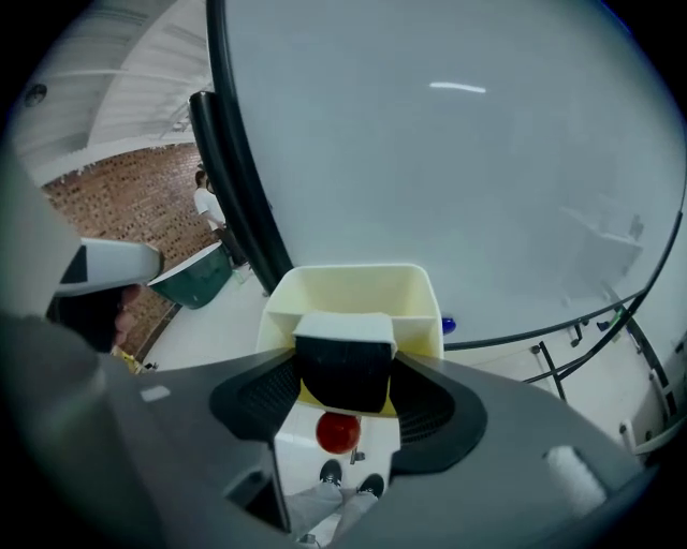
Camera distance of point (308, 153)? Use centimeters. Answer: 8.6 centimeters
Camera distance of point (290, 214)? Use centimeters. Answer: 11.0 centimeters
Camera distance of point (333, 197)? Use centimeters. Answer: 10.0 centimeters
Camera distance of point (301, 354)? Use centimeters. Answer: 8.1 centimeters
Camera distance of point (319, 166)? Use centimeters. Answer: 9.0 centimeters
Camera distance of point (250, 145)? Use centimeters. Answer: 8.3 centimeters
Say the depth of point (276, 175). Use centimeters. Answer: 9.5 centimeters
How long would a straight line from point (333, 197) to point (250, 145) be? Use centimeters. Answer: 6.9 centimeters
